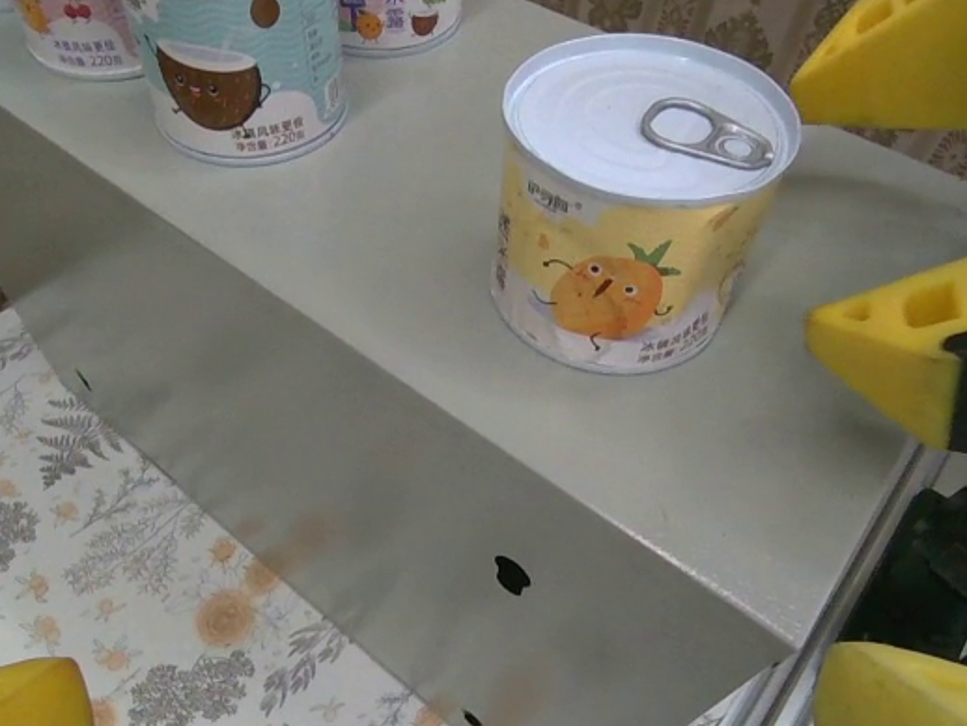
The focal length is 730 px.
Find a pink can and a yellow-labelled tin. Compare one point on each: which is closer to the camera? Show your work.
Pink can: pixel (71, 10), depth ≈ 27.5 cm
Yellow-labelled tin: pixel (652, 144), depth ≈ 17.9 cm
Comparison: 17.9 < 27.5
Closer to the camera: yellow-labelled tin
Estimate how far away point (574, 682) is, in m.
0.278
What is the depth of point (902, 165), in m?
0.273
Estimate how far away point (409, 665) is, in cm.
44.5
